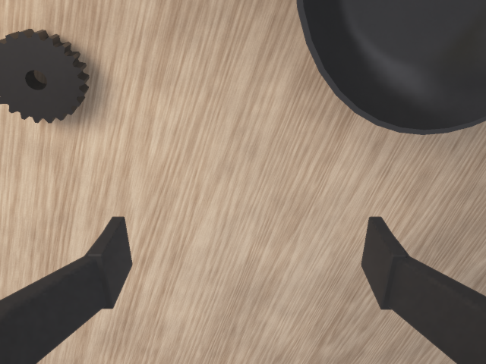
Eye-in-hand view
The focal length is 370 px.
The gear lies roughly 13 centimetres from the fingertips.
